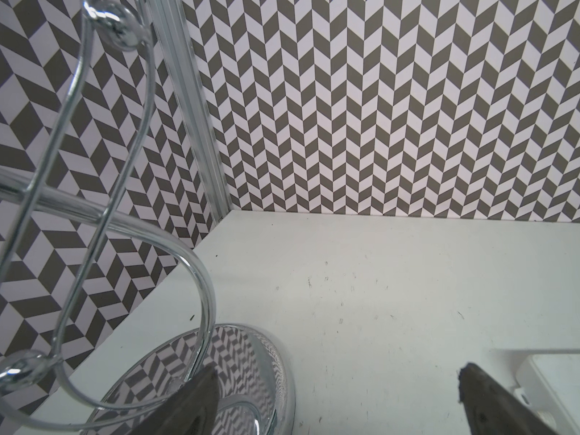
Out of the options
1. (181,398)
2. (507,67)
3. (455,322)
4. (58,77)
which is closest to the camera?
(181,398)

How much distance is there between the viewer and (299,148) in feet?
1.53

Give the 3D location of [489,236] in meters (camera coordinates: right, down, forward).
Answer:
(0.342, 0.029, 0.370)

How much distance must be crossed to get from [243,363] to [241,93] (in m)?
0.40

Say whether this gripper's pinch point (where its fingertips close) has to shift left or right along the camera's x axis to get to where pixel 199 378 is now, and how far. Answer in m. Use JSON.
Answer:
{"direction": "left", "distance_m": 0.044}

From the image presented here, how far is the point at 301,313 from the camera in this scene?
0.28m

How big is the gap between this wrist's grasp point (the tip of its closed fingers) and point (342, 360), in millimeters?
157

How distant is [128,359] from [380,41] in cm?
49.3

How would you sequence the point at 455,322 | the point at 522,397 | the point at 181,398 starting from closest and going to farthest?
the point at 181,398, the point at 522,397, the point at 455,322

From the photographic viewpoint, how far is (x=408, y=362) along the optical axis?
8.32 inches

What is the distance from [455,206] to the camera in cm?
42.9

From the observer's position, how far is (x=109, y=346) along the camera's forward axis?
0.29m

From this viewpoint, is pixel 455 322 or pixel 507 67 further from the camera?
pixel 507 67

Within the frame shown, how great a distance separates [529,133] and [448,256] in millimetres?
238

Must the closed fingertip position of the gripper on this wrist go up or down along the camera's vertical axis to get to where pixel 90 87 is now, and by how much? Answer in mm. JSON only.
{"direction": "up", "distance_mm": 192}

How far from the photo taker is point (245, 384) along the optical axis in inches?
7.95

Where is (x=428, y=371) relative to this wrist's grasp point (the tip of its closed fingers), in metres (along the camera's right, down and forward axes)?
(0.113, 0.077, 0.111)

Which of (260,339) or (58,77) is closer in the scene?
(260,339)

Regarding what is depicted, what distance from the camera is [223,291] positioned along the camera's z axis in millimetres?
333

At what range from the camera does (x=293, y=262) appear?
367 millimetres

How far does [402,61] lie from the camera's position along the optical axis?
0.36 metres

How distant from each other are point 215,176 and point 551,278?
0.56 metres

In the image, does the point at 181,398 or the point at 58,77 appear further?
the point at 58,77

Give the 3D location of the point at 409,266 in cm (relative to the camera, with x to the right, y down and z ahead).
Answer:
(17.4, 6.6, 32.7)

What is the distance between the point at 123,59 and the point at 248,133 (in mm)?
185

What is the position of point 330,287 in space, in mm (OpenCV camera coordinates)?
(55, 88, 312)

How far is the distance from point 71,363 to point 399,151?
52.3 centimetres
